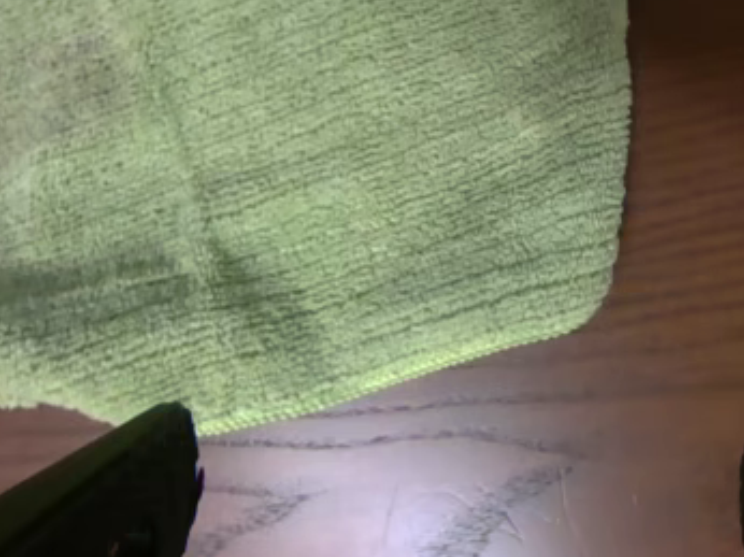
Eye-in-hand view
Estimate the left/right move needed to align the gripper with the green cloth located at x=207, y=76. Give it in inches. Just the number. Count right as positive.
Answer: -3.1
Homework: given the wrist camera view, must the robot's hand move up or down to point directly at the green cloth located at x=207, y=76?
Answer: up
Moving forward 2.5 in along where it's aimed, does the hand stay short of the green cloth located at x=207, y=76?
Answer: yes
